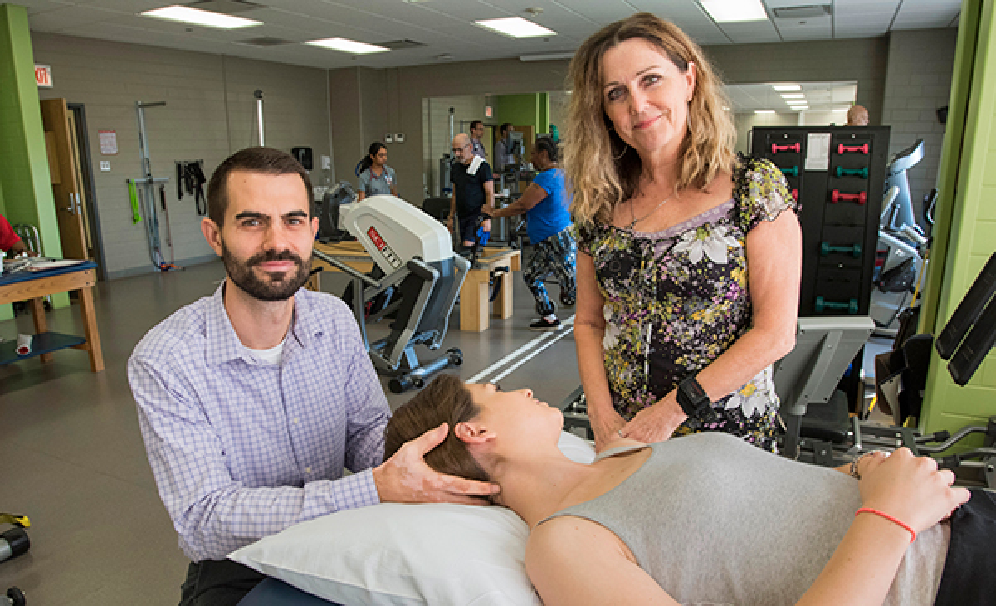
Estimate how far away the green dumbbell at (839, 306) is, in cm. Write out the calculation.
Edges: (814, 304), (858, 307)
True span ≈ 22.0 cm
Span in pixels = √((858 - 814)² + (307 - 304)²) = 44 px
Focal length ≈ 650 px
Distance = focal length · true span / span in pixels = 650 · 22.0 / 44 = 325.0 cm
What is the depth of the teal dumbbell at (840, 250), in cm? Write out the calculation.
Edges: (820, 248), (861, 251)
True span ≈ 20.1 cm
Span in pixels = √((861 - 820)² + (251 - 248)²) = 41 px
Distance = focal length · true span / span in pixels = 650 · 20.1 / 41 = 318.7 cm
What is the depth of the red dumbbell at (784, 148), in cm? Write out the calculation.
Edges: (771, 148), (800, 147)
True span ≈ 14.2 cm
Span in pixels = √((800 - 771)² + (148 - 147)²) = 29 px
Distance = focal length · true span / span in pixels = 650 · 14.2 / 29 = 318.3 cm
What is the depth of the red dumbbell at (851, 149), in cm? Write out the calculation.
Edges: (837, 149), (869, 149)
True span ≈ 14.7 cm
Span in pixels = 869 - 837 = 32 px
Distance = focal length · true span / span in pixels = 650 · 14.7 / 32 = 298.6 cm
